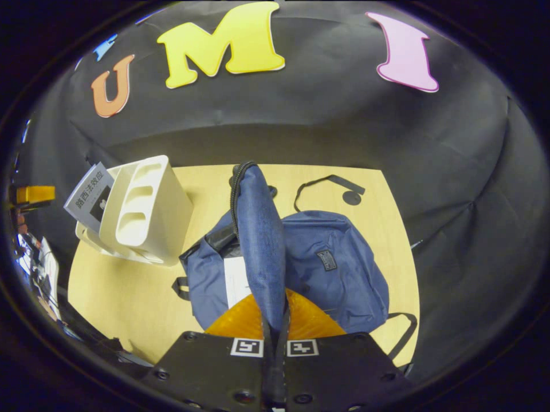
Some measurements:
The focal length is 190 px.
3D dist the spot at pixel (298, 147) to the spot at pixel (295, 272) = 39.7 centimeters.
distance camera to the spot at pixel (356, 183) = 54.5 centimeters.
the spot at pixel (295, 272) depth from viewpoint = 34.4 centimeters.
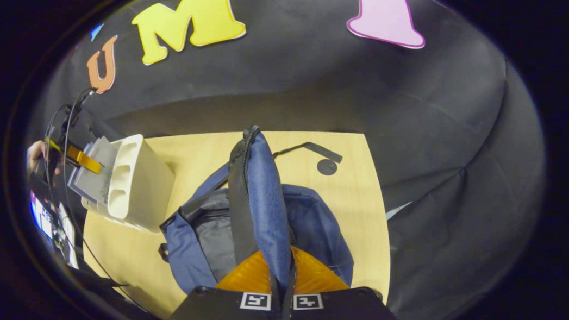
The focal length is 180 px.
3D dist the spot at pixel (262, 230) to the spot at pixel (281, 286) = 4.2 centimeters.
distance camera to the spot at pixel (210, 108) = 48.1 centimeters.
the spot at pixel (288, 256) depth from viewpoint = 9.9 centimeters.
